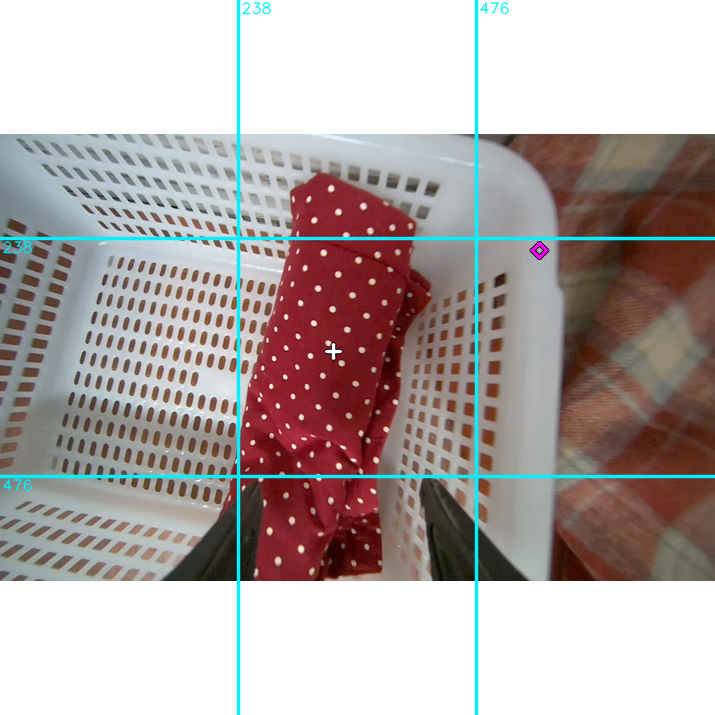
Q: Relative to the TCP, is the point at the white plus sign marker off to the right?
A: No.
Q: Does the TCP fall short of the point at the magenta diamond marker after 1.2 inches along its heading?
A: Yes.
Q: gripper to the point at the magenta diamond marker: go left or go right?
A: Right.
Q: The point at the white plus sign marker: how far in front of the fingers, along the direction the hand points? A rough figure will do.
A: 3 inches.
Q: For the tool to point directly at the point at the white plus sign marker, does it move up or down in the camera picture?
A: Up.
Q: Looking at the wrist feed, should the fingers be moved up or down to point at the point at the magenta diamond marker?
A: Up.
